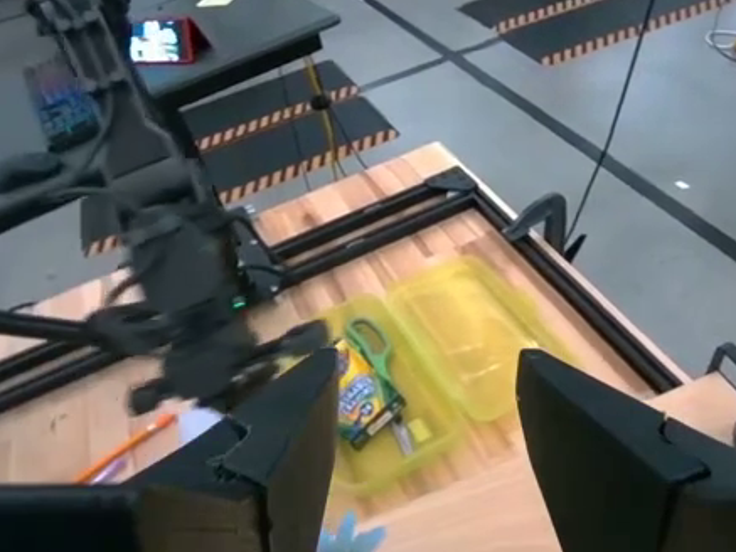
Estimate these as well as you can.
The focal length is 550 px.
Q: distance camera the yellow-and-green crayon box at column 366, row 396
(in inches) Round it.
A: 23 in
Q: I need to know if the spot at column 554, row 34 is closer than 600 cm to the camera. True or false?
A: True
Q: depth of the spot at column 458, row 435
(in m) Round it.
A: 0.56 m
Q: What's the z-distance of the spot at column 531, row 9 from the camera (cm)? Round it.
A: 326 cm
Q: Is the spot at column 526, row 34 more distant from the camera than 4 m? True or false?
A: False
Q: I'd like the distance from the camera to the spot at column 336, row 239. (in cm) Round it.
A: 80 cm
